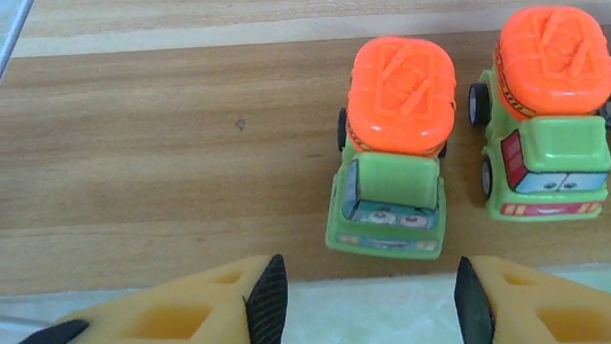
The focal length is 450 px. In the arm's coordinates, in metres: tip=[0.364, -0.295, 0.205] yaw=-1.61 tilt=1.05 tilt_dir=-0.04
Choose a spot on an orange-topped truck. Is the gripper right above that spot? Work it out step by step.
Orange-topped truck: pixel (393, 150)
Where the gripper would land: (371, 274)
Offset right in the picture ≈ 0.005 m
Offset up in the picture ≈ 0.021 m
Picture right, in the arm's axes = (cos(yaw), sin(yaw)) = (cos(-1.61), sin(-1.61)) = (-0.039, -0.999)
Picture up, in the arm's axes = (-sin(yaw), cos(yaw)) = (0.999, -0.039)
Move = offset right × picture right + offset up × picture up = 0.005 × (-0.039, -0.999) + 0.021 × (0.999, -0.039) = (0.021, -0.006) m
Goal = tip + move = (0.364, -0.295) + (0.021, -0.006) = (0.385, -0.301) m
Length of the move = √(0.021² + (-0.006)²) = 0.022 m
Lined up (within 0.02 m)? 0.022 ≥ 0.02, so no
